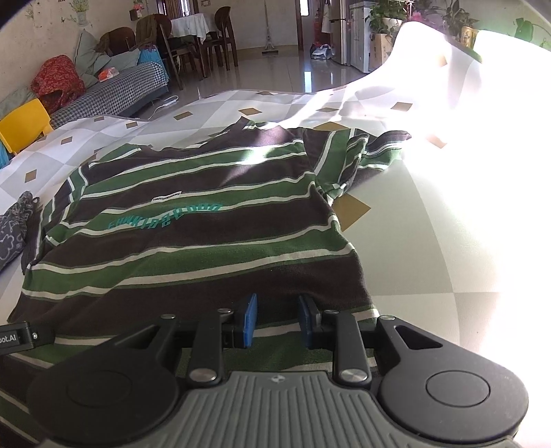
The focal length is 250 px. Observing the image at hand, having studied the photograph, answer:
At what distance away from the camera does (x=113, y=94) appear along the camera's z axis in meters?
1.177

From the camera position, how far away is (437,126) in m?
0.369

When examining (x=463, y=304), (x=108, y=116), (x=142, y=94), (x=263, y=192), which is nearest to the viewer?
(x=463, y=304)

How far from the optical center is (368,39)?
1.612 metres

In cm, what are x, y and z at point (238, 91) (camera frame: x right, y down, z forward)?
(-11.6, -44.8, 68.1)

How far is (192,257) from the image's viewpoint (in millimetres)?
200

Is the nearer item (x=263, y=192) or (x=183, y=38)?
(x=263, y=192)

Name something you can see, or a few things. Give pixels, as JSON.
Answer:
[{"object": "yellow chair", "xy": [22, 121]}]

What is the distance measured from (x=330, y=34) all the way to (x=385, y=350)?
3649 millimetres

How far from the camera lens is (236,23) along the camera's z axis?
3.174m

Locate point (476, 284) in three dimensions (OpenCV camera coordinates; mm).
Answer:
(163, 37, 161)

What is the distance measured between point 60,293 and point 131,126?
2.632 feet

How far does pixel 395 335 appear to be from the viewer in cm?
7.3

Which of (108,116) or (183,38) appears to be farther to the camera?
(183,38)

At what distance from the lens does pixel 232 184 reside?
272 mm

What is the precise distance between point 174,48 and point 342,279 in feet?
8.416

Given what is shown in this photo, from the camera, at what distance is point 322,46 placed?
104.38 inches

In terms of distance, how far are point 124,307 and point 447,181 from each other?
35.4cm
